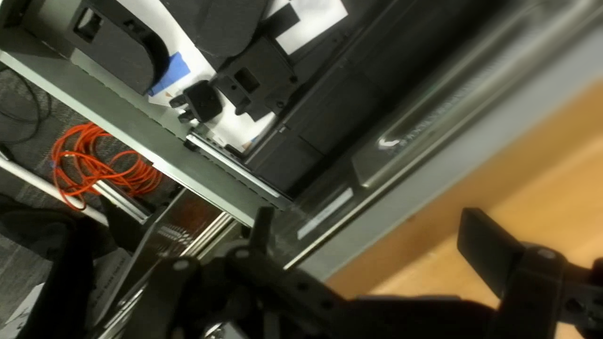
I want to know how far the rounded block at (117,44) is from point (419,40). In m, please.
Approx. 0.276 m.
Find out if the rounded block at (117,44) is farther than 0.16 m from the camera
Yes.
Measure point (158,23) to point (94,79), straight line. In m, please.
Approx. 0.096 m.
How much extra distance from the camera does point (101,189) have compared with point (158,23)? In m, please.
Approx. 0.776 m.
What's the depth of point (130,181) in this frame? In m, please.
Approx. 1.221 m.
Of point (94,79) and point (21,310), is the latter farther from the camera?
Yes.
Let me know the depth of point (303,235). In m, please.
Approx. 0.312 m.
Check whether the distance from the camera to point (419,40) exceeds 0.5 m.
No.
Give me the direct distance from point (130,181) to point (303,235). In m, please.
Approx. 1.094 m.
